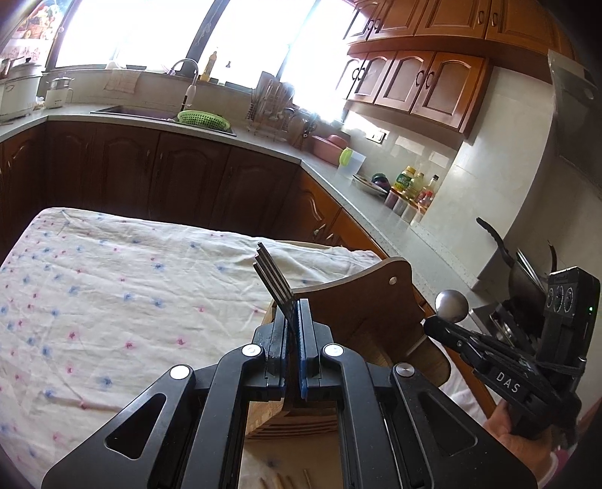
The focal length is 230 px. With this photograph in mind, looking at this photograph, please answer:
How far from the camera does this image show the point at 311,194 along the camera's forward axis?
0.99 meters

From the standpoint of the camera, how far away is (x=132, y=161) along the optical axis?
849 mm

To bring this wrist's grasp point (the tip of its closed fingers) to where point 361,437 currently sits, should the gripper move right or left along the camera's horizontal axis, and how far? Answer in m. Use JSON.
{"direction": "right", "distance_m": 0.018}

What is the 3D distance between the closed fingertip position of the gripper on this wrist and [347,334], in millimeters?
55

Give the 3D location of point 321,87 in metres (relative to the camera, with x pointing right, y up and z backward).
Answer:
(0.253, 1.265, -1.522)

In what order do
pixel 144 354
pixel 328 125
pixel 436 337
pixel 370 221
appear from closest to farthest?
pixel 436 337 < pixel 144 354 < pixel 370 221 < pixel 328 125

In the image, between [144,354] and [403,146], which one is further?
[403,146]

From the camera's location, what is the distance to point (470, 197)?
2.057 feet

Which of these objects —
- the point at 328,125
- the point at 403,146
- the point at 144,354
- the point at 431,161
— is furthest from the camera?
the point at 328,125

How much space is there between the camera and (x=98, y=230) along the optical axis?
270 millimetres

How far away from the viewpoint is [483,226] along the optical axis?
535mm

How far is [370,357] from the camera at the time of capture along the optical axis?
5.63 inches

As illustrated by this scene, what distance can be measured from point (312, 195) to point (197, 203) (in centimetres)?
57.1

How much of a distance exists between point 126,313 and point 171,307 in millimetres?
57

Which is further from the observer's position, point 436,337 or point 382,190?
point 382,190

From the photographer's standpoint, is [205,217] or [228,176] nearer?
[228,176]

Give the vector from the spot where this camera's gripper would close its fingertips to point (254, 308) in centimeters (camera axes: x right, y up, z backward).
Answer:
(-4.6, -4.7, -16.7)

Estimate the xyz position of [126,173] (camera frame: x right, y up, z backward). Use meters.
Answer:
(-0.779, 0.352, -0.868)

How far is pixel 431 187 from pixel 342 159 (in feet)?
1.60

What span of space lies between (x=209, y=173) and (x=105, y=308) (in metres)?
0.95

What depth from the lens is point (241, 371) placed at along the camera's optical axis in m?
0.07

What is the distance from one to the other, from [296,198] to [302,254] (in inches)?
27.72

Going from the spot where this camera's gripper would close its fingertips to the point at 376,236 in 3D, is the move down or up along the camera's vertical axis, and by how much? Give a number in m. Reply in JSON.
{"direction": "up", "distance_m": 0.066}

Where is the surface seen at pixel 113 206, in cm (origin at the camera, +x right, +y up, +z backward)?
(-90.7, 20.9, -92.9)

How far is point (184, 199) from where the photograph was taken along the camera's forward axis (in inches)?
41.66

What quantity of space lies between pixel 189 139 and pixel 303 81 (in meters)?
1.13

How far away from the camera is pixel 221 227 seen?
1.22m
